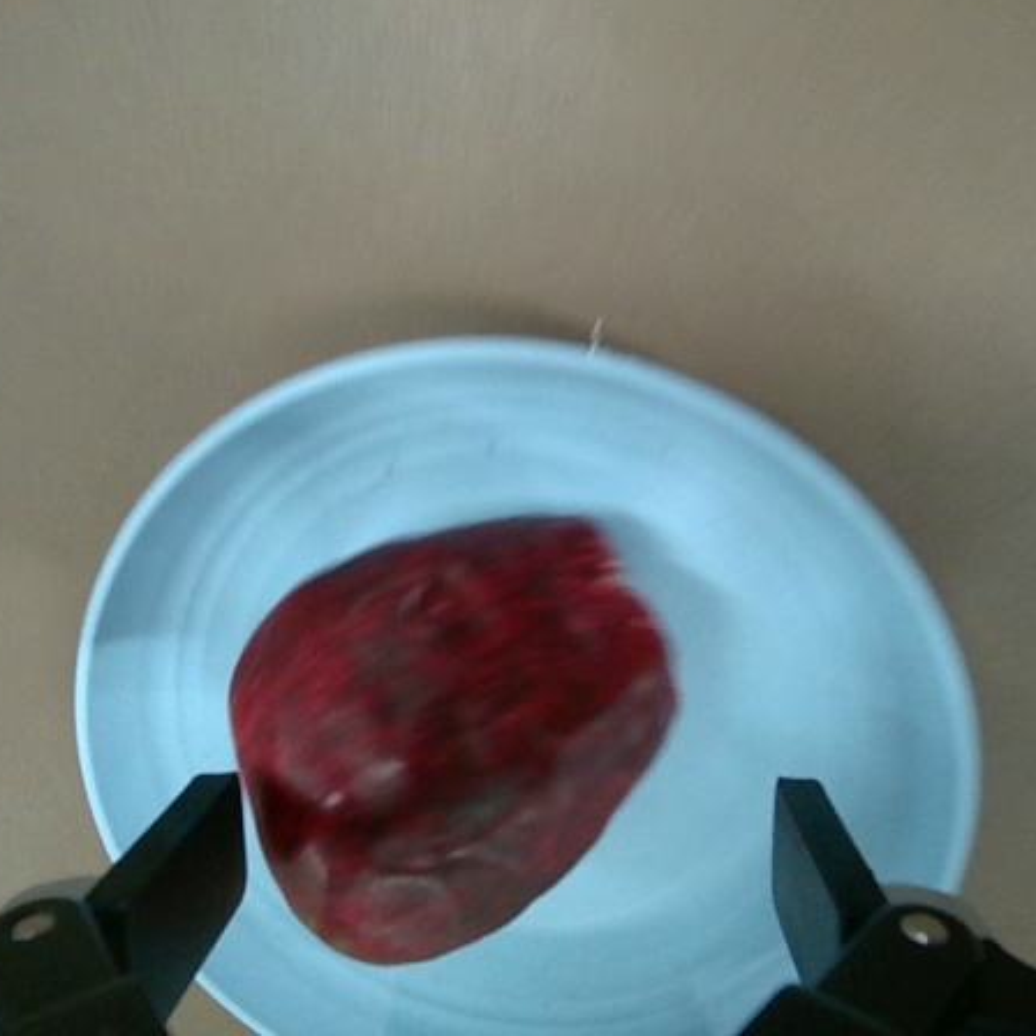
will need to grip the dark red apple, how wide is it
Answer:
About 77 mm.
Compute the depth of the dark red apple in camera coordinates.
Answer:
About 143 mm.
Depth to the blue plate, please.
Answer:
About 196 mm.
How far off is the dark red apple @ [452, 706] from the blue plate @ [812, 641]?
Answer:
About 89 mm.
